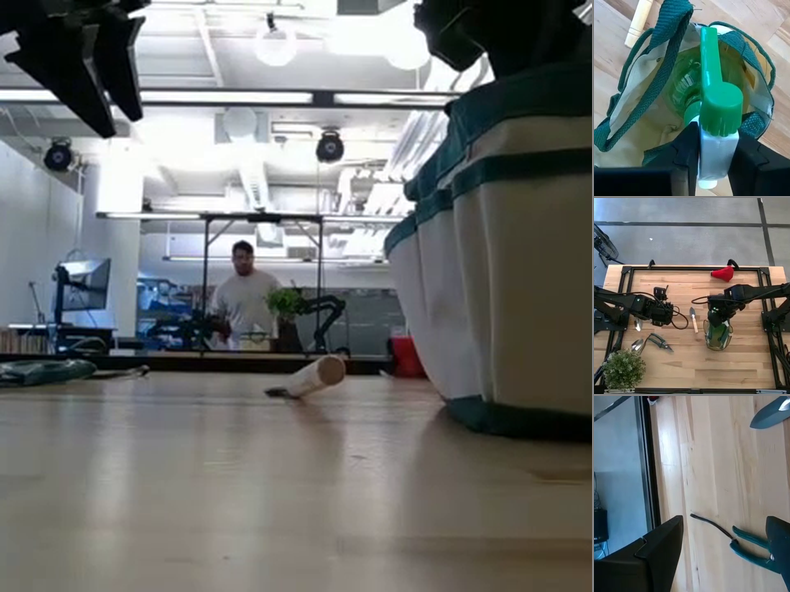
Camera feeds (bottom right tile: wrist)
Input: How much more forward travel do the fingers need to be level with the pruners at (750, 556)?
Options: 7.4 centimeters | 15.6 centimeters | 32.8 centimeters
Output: 15.6 centimeters
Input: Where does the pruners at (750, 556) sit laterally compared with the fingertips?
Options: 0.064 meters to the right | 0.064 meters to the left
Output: 0.064 meters to the right
